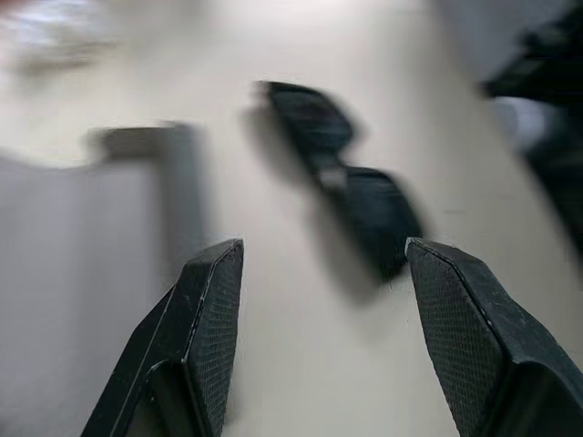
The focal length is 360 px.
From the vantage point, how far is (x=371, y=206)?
19.3 cm

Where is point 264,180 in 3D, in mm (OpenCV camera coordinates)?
(-17, -24, 215)

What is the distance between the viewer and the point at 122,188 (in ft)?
0.662

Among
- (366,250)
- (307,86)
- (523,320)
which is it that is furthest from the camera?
(307,86)

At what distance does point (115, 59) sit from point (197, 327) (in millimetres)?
245

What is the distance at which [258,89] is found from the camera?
0.782ft

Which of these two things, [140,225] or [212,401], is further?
[140,225]

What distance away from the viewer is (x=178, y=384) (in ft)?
0.198

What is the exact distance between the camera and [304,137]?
0.681 feet

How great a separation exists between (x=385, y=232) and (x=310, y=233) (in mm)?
42

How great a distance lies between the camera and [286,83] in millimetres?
226

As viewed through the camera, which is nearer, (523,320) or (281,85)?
(523,320)

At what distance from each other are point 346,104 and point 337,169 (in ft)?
0.183

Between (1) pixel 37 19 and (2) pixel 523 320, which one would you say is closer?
(2) pixel 523 320

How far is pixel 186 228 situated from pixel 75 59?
148mm

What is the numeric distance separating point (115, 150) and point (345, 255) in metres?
0.147

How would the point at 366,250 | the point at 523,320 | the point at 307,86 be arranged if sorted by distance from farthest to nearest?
1. the point at 307,86
2. the point at 366,250
3. the point at 523,320

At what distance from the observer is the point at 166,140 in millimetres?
213

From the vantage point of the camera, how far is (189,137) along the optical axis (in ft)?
0.720

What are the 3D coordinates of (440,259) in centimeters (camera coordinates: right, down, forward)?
(3.3, 0.9, 8.1)

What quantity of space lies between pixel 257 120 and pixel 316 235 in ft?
0.276

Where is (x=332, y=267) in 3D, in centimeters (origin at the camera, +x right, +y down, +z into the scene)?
(2.1, 2.5, 19.7)

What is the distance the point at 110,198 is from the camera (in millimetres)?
199
